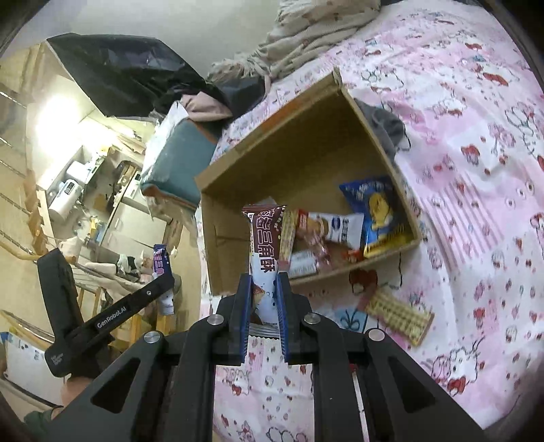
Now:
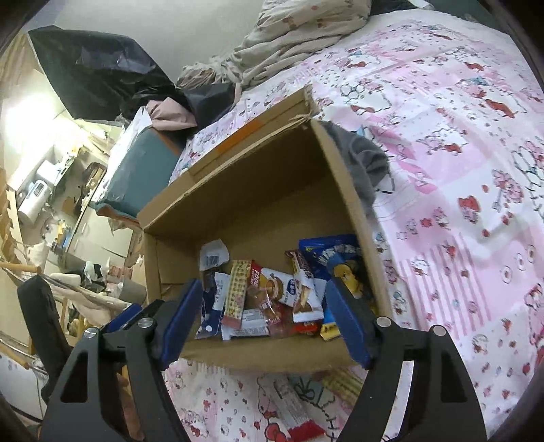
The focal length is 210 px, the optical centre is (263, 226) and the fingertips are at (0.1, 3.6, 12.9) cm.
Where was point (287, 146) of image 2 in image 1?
[324, 113]
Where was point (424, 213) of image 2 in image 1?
[435, 161]
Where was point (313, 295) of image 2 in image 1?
[354, 227]
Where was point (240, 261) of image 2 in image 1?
[288, 212]
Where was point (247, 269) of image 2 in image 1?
[295, 217]
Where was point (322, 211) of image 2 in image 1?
[355, 163]
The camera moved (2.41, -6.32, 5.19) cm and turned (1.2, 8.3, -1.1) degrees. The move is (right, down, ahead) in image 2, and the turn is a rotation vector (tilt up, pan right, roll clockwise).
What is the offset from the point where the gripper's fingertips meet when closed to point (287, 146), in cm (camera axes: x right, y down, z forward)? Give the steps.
Same point in image 1: (324, 113)
Lens distortion: too large to triangulate
Depth ≈ 17.4 cm
Right of the camera ≈ 2.1 cm
Down from the camera ≈ -7.0 cm
Offset = (right, down, depth) − fingertips = (2.1, -7.0, 17.4) − (0.1, 3.6, 12.9) = (2.0, -10.6, 4.5) cm
Between the fingers? no
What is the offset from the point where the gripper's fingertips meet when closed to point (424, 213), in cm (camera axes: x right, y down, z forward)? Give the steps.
Same point in image 1: (435, 161)
Lens distortion: too large to triangulate
Depth ≈ 17.8 cm
Right of the camera ≈ 17.5 cm
Down from the camera ≈ -1.4 cm
Offset = (right, down, depth) − fingertips = (17.5, -1.4, 17.8) − (0.1, 3.6, 12.9) = (17.4, -5.0, 4.9) cm
Between the fingers? no
